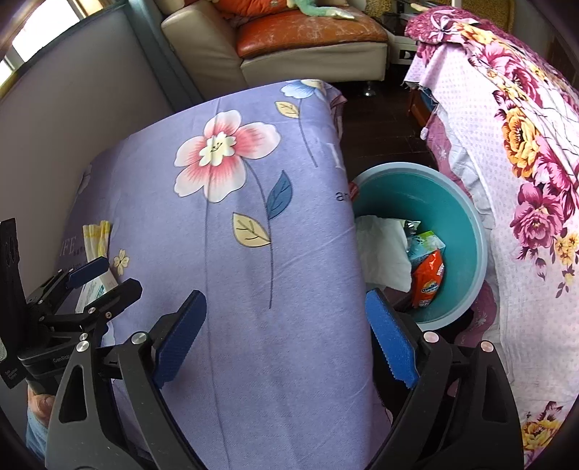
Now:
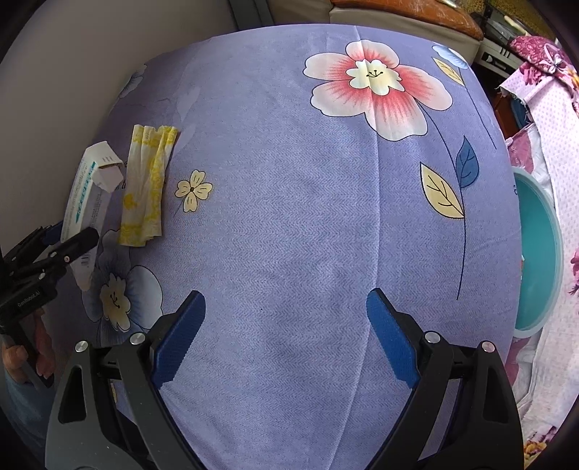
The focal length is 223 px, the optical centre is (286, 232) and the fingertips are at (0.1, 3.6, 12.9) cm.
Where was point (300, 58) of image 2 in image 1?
[174, 150]
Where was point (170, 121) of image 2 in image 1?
[107, 216]
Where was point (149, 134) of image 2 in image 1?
[93, 230]
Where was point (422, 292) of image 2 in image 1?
[237, 306]
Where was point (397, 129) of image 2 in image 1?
[222, 191]
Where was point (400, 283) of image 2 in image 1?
[222, 302]
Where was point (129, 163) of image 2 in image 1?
[86, 251]
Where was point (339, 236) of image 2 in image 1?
[184, 278]
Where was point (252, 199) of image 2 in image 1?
[145, 262]
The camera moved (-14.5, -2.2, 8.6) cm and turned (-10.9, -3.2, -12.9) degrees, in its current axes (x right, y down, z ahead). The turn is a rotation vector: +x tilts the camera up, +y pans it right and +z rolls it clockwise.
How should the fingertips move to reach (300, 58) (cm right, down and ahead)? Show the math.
Match in image 1: (174, 150)
Lens distortion: too large to triangulate
Estimated depth ≈ 20.7 cm
Right of the camera ≈ 1.7 cm
Down from the camera ≈ -21.0 cm
Offset = (right, down, depth) - fingertips = (1.7, -21.0, 20.7) - (0.1, 3.6, 12.9) = (1.6, -24.6, 7.8) cm
If I closed now, would that point be between the fingertips? no
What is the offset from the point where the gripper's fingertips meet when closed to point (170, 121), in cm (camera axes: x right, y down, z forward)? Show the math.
Match in image 1: (107, 216)
Lens distortion: too large to triangulate
Estimated depth ≈ 22.1 cm
Right of the camera ≈ -14.2 cm
Down from the camera ≈ -13.6 cm
Offset = (right, down, depth) - fingertips = (-14.2, -13.6, 22.1) - (0.1, 3.6, 12.9) = (-14.3, -17.2, 9.2) cm
If I closed now, would that point be between the fingertips? no
